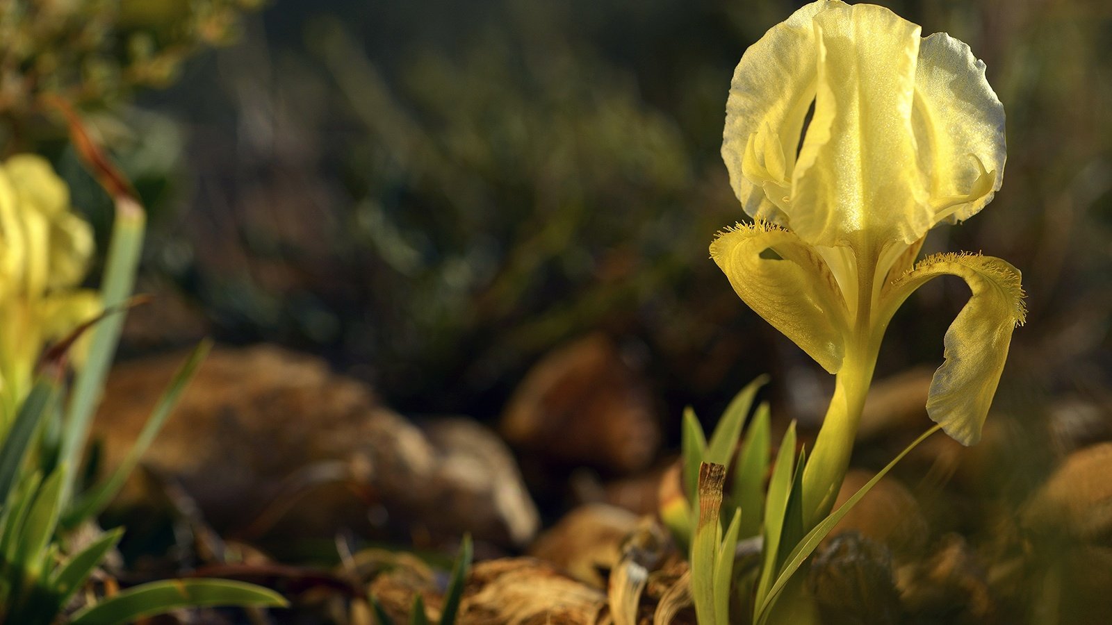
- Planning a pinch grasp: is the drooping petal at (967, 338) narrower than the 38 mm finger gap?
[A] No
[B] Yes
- B
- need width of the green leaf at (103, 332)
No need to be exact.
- 6 mm
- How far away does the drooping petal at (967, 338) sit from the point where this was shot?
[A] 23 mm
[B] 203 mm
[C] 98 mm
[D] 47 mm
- B
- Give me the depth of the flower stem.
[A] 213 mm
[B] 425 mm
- A
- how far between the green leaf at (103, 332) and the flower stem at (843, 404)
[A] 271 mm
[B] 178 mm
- B
